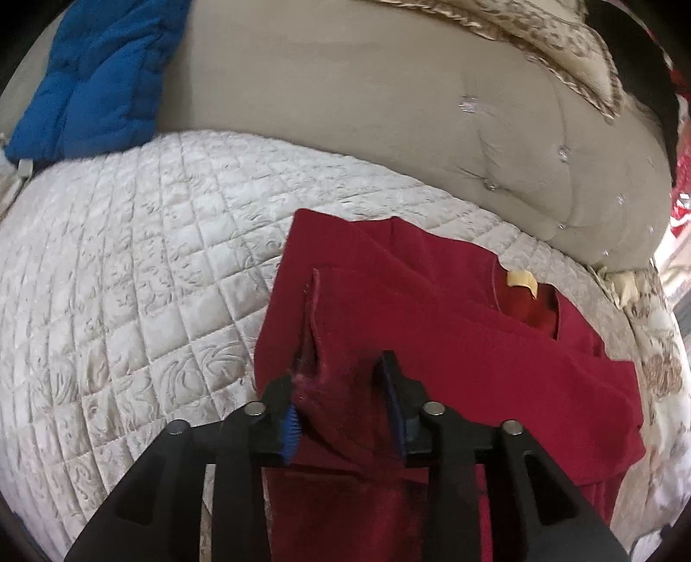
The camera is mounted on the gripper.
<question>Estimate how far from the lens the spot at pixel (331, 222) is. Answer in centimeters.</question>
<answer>Around 15.6 cm</answer>
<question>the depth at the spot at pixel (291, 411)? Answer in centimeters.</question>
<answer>Around 8.4 cm</answer>
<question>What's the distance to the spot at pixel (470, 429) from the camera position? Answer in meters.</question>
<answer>Around 0.065 m</answer>
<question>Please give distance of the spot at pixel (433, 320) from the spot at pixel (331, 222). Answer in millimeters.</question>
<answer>Around 82 mm</answer>
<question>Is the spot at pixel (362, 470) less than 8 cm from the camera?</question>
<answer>No</answer>
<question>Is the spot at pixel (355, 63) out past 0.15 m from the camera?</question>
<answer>Yes</answer>
